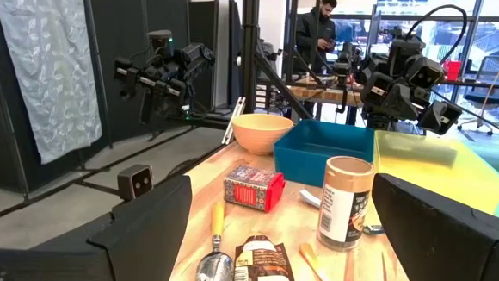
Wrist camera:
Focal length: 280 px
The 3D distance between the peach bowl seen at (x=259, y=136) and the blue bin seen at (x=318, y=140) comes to 20.6 cm.
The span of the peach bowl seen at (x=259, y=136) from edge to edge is 11.5 cm.
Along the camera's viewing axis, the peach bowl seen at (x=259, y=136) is 62.5 cm out.
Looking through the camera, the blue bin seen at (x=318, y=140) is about 75.6 cm away.
